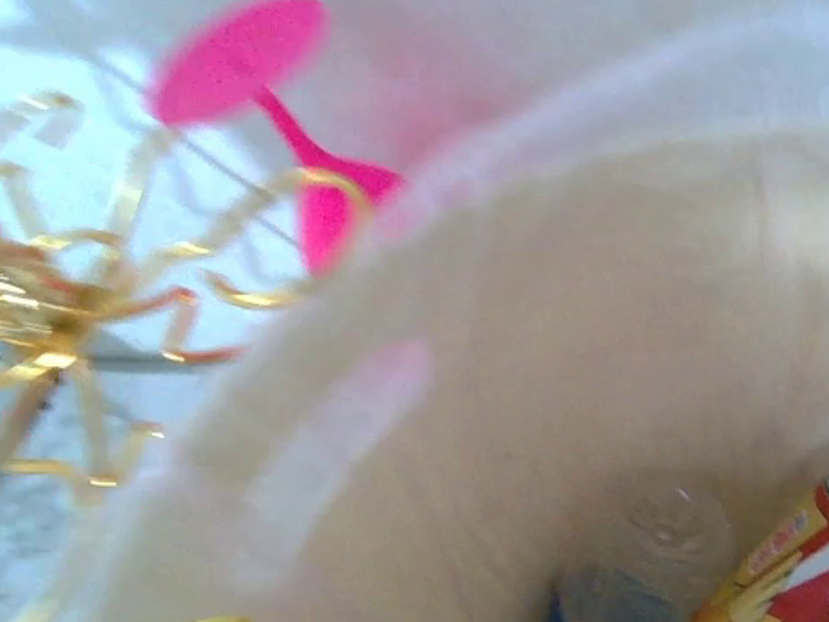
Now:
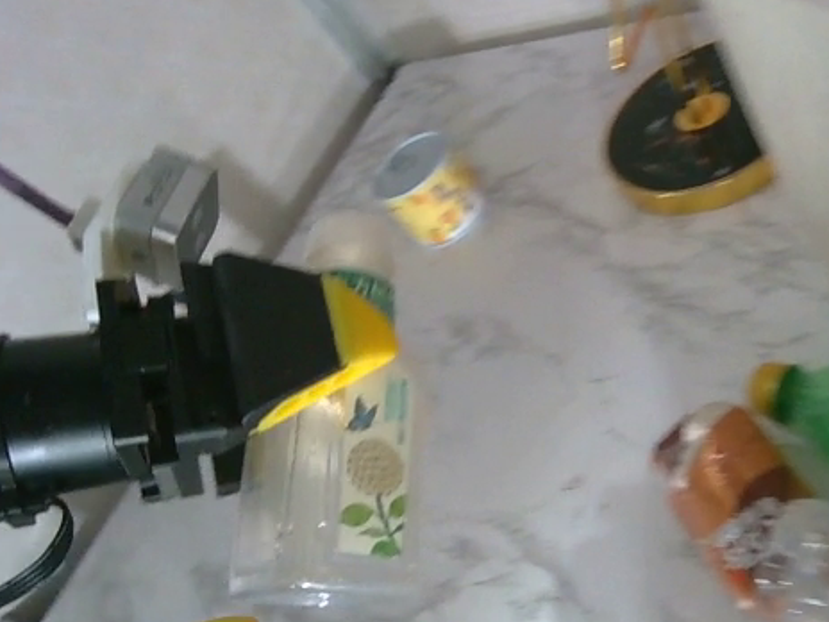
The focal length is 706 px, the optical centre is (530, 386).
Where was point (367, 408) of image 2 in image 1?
out of view
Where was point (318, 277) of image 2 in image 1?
out of view
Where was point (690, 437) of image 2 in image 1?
out of view
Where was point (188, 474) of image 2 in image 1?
out of view
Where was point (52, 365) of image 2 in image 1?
moved
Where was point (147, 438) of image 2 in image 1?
out of view
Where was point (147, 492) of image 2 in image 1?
out of view
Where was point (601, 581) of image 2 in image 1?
out of view
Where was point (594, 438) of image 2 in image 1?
out of view
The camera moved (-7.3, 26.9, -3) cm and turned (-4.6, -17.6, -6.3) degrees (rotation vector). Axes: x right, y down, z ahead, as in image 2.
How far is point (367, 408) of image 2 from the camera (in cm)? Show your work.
In image 1: out of view, so can't triangulate
Depth by eye ≈ 26.3 cm
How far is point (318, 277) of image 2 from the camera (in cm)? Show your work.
In image 1: out of view, so can't triangulate
Depth by eye ≈ 24.6 cm
